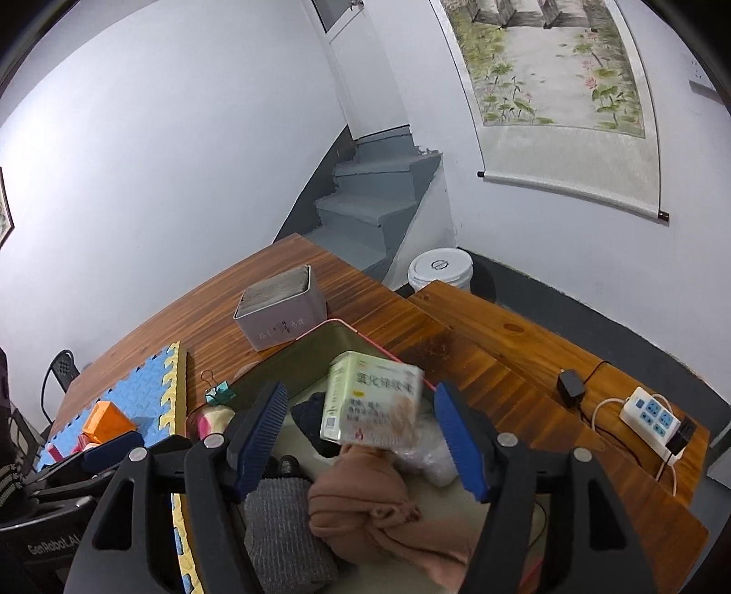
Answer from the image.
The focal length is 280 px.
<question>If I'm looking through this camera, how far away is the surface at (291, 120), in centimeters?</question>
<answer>159</answer>
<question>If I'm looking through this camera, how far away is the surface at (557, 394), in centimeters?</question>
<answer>46</answer>
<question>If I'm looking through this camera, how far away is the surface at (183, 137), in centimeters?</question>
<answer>130</answer>
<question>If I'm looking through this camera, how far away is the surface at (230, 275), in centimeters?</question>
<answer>67</answer>
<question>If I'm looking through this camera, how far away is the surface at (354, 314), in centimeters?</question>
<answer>36</answer>
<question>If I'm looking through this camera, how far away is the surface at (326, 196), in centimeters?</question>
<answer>193</answer>
